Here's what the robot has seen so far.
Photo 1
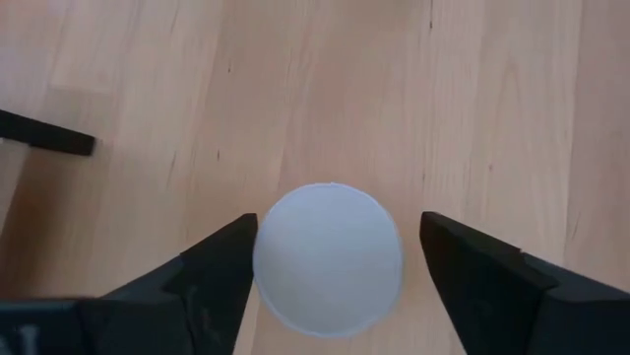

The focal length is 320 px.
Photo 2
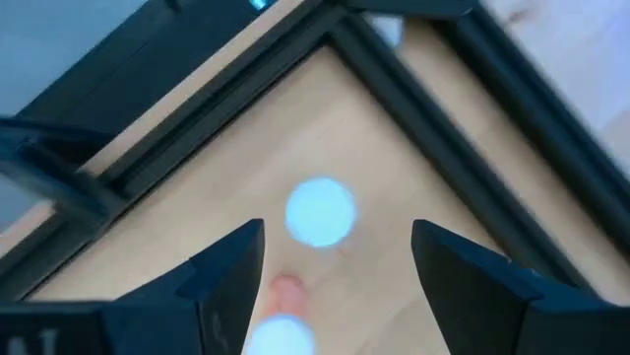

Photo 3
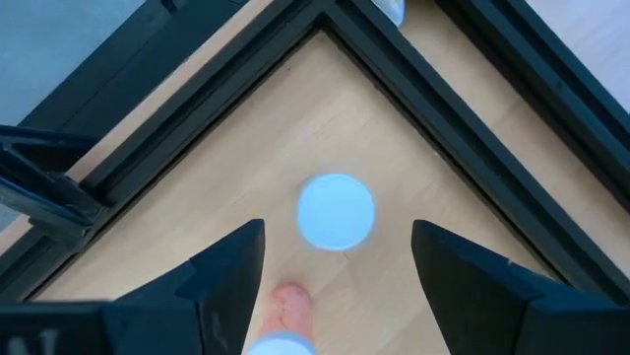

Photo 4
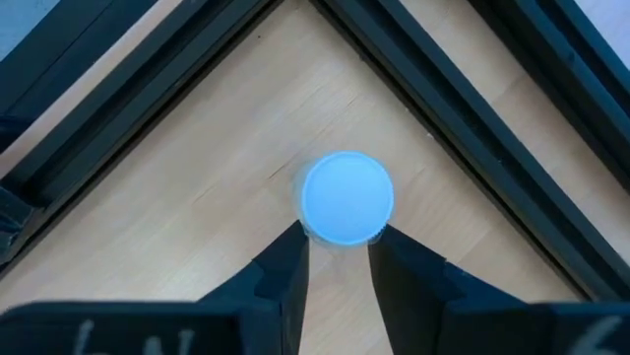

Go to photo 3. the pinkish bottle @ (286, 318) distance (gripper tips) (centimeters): 7
